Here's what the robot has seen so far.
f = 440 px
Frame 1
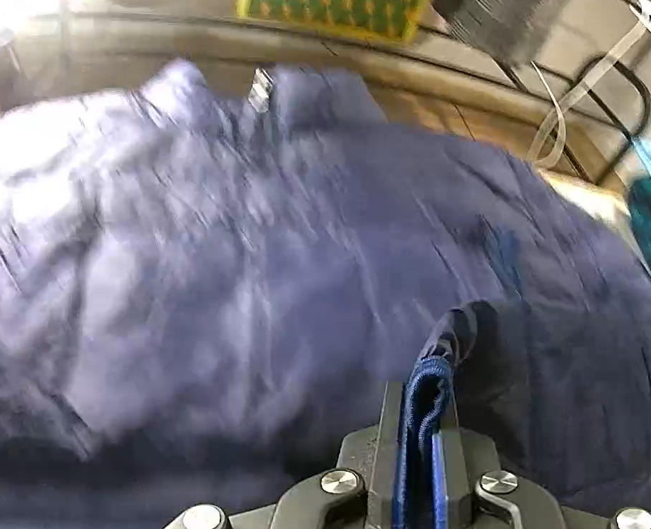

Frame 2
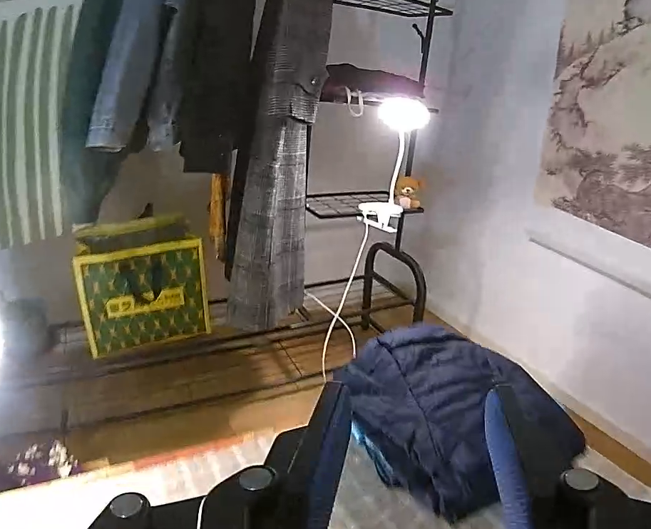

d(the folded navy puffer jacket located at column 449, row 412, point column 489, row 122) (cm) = 119.7
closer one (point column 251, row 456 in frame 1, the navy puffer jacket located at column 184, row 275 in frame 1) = point column 251, row 456 in frame 1
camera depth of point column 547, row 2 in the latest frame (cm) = 109.7
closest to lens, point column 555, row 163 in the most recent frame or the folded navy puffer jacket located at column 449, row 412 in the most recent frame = folded navy puffer jacket located at column 449, row 412 in the most recent frame
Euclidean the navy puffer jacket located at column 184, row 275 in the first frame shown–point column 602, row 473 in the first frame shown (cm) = 24.1
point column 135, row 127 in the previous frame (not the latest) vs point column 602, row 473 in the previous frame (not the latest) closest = point column 602, row 473 in the previous frame (not the latest)
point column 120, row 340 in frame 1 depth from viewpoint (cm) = 18.6
